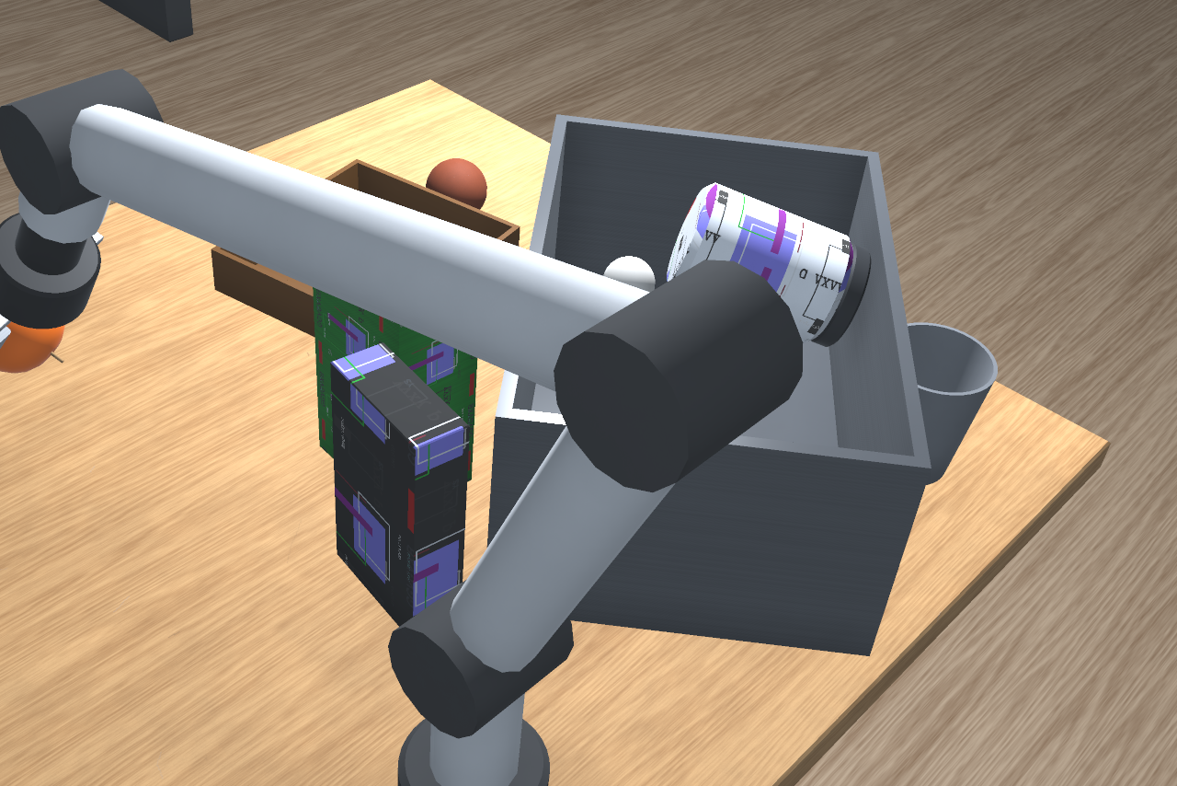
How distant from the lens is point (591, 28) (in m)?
3.215

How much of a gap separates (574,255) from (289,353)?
25.4 cm

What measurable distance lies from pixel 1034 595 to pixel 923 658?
0.716ft

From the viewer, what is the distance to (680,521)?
0.872 metres

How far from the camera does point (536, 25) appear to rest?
10.499 feet

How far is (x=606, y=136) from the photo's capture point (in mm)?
1124

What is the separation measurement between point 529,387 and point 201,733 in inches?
13.09

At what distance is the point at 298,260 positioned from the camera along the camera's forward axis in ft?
2.162

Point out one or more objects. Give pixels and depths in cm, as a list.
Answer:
- box (397, 481): 83.9 cm
- jar (781, 256): 102.1 cm

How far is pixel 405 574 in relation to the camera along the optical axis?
87.9 cm

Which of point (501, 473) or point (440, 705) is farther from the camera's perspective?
point (501, 473)

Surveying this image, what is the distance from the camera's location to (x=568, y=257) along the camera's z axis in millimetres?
1199

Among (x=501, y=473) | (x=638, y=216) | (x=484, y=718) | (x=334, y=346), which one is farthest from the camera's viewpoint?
(x=638, y=216)

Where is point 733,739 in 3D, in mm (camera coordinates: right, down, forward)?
(90, 216, 873)

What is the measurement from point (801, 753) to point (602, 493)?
373mm

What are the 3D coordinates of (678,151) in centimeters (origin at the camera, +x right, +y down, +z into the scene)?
(7.2, -19.4, 112.7)

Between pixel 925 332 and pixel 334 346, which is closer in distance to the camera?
pixel 334 346

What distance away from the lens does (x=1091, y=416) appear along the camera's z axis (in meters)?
2.257
